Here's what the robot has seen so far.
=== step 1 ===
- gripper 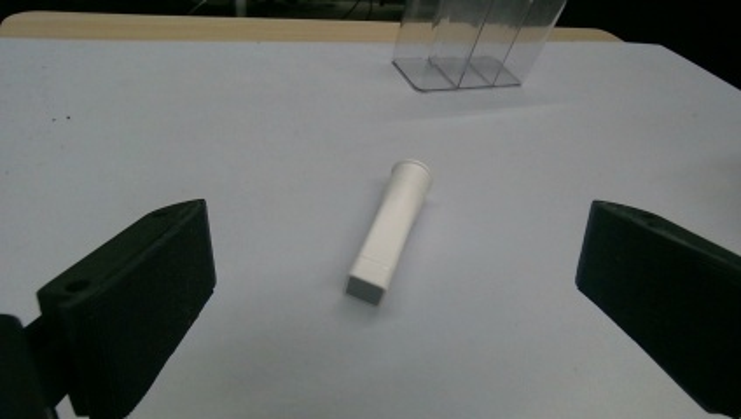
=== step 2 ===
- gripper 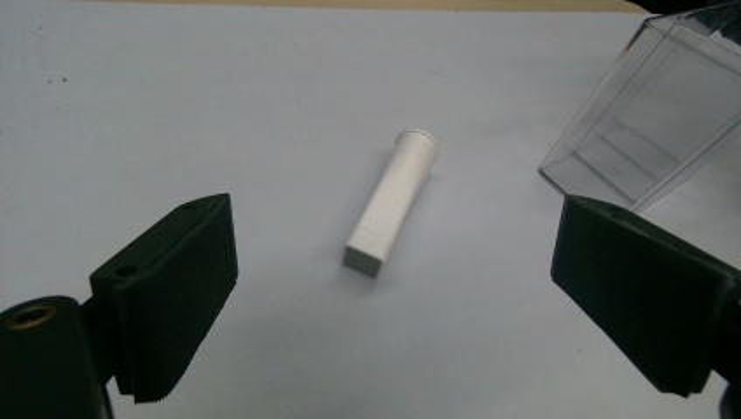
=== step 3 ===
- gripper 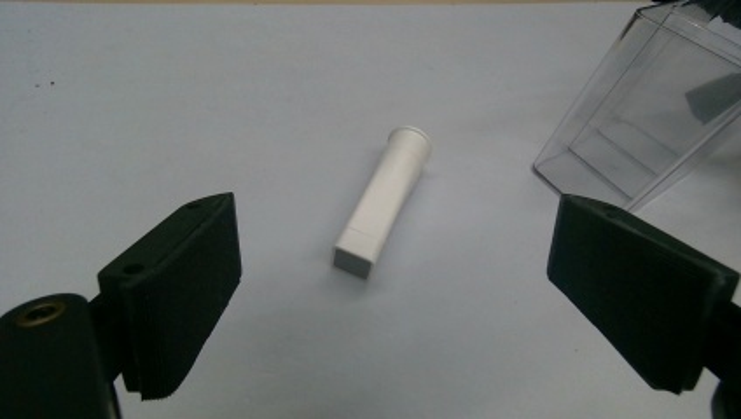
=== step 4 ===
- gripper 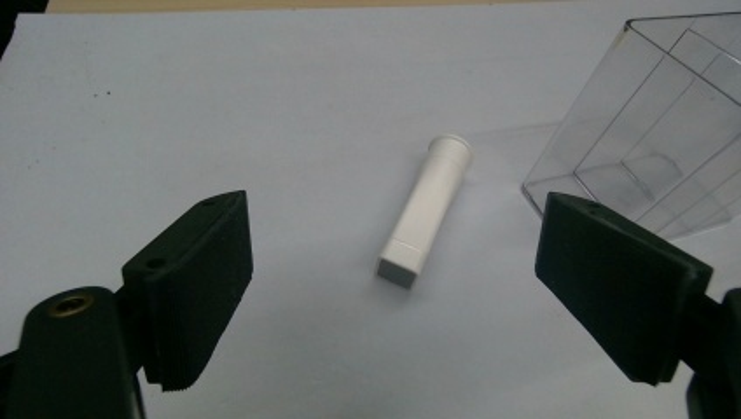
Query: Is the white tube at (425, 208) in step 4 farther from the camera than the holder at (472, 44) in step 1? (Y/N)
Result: N
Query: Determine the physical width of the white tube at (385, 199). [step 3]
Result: 2 centimeters
